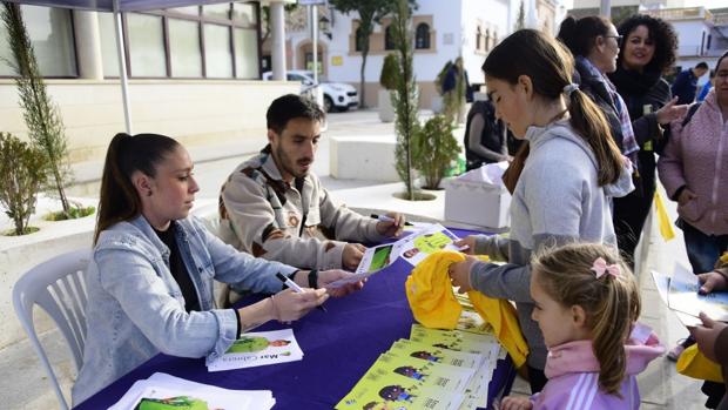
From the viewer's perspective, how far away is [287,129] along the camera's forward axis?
2.39m

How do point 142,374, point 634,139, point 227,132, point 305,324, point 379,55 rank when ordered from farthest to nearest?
point 379,55 > point 227,132 > point 634,139 > point 305,324 > point 142,374

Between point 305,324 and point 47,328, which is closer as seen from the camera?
point 305,324

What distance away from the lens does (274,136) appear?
2436 millimetres

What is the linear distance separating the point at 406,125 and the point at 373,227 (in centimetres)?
337

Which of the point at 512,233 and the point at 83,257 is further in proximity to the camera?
the point at 83,257

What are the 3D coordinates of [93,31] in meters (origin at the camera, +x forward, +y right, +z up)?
(8.37, -4.20, 2.70)

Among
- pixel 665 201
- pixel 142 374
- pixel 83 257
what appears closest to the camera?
pixel 142 374

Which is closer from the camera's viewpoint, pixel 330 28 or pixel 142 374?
pixel 142 374

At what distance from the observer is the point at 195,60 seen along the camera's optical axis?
1083 centimetres

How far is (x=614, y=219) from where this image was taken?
335cm

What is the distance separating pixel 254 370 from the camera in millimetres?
1423

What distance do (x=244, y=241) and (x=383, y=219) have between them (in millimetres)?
740

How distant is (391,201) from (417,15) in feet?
69.2

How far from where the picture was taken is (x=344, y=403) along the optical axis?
125 cm

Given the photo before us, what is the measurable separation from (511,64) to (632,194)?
84.5 inches

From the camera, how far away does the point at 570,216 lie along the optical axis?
4.43 ft

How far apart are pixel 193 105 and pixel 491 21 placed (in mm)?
22362

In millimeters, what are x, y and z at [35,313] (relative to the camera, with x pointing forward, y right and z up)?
(3578, -2180, -718)

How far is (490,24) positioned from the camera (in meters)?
28.5

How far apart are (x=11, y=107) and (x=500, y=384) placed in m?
7.67

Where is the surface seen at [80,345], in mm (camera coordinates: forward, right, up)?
(2053, -1081, -537)

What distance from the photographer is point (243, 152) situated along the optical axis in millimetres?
10102
